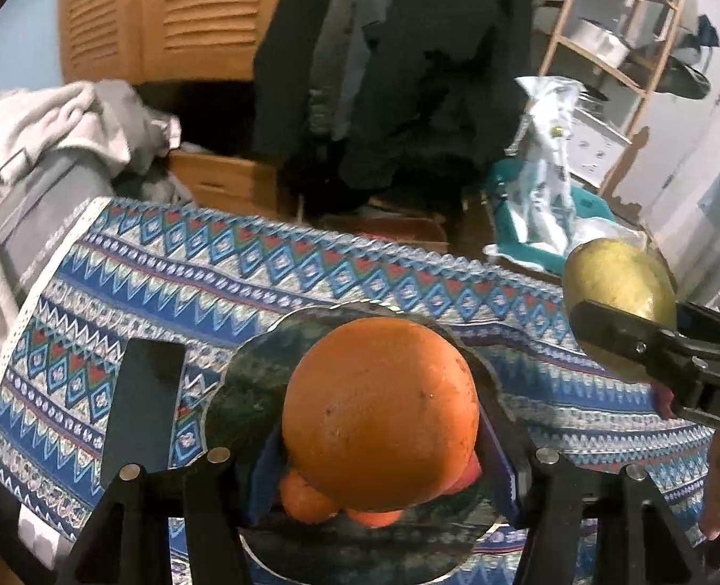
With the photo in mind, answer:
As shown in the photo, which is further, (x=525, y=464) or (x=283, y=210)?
(x=283, y=210)

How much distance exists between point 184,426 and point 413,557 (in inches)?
8.84

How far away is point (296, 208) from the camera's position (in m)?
0.868

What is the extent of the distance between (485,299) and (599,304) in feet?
0.770

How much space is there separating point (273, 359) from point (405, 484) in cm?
24.0

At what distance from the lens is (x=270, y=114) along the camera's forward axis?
0.492m

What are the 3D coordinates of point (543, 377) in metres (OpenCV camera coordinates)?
(0.200, 0.092, 0.306)

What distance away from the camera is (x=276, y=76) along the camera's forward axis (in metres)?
0.442

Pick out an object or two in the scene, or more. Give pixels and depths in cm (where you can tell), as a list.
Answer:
- wooden cabinet (171, 8)
- shelf (622, 29)
- blue patterned cloth (198, 278): 31.8 cm
- dark scalloped plate (256, 373): 28.5 cm

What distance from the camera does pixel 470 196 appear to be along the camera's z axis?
0.654m

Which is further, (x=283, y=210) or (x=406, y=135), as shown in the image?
(x=283, y=210)

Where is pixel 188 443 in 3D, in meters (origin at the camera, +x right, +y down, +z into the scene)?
(-0.152, 0.128, 0.233)

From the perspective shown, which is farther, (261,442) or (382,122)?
(382,122)

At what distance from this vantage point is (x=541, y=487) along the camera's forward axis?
0.201 feet

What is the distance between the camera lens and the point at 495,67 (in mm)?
405

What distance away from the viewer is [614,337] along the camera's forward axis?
0.105 metres

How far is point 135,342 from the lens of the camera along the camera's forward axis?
0.270 meters

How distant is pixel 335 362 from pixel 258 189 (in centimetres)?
74.2
